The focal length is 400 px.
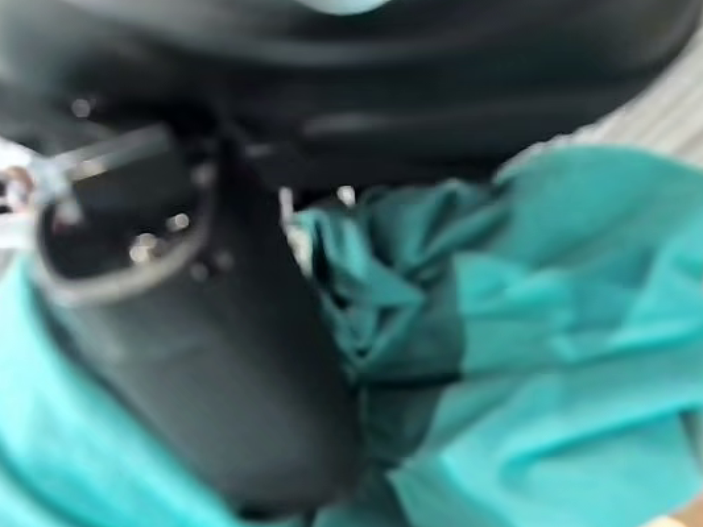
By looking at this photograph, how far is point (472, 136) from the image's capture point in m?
0.078

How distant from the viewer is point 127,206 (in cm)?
6.6

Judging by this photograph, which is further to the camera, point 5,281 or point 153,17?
point 5,281

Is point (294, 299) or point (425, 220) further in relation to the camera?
point (425, 220)

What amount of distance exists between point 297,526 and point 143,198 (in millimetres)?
92

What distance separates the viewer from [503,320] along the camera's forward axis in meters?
0.111

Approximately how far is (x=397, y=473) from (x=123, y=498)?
67mm

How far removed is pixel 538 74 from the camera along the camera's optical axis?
6.6 cm

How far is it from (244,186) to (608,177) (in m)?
0.104

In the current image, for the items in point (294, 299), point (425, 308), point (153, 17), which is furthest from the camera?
point (425, 308)

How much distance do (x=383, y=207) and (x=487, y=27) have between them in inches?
2.67

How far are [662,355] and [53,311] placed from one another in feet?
0.504

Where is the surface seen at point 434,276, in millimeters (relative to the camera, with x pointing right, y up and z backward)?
(24, -4, -113)

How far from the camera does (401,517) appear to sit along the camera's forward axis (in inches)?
4.44

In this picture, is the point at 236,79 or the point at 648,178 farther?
the point at 648,178

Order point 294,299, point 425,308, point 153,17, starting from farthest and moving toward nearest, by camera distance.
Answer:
point 425,308, point 294,299, point 153,17

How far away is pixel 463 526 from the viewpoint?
111 mm

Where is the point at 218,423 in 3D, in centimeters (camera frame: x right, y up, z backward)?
(-2.8, -3.3, -8.3)

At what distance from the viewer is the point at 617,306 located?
0.108 meters

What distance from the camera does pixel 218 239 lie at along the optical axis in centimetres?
6.4

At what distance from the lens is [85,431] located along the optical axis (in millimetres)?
89

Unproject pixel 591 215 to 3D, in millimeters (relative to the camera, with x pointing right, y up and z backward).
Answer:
(70, 14, -113)

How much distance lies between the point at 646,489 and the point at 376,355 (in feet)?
0.277
